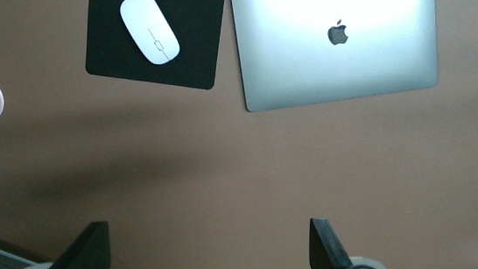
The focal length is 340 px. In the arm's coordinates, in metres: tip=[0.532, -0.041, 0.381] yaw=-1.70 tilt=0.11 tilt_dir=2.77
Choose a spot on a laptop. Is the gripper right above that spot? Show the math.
Laptop: at (333, 30)
Spot straight below the gripper: (232, 90)
Offset right in the image: about 0.156 m
Offset up in the image: about 0.091 m
Image right, in the arm's axes = (cos(yaw), sin(yaw)) = (cos(-1.70), sin(-1.70)) = (-0.129, -0.992)
Image up, in the arm's axes = (-sin(yaw), cos(yaw)) = (0.992, -0.129)
Move = offset right * image right + offset up * image up = 0.156 * (-0.129, -0.992) + 0.091 * (0.992, -0.129) = (0.070, -0.166) m
New position = tip + move = (0.532, -0.041) + (0.070, -0.166) = (0.602, -0.207) m
Length of the move = sqrt(0.070^2 + (-0.166)^2) = 0.180 m
Lined up (within 0.02 m)? 0.180 >= 0.02, so no
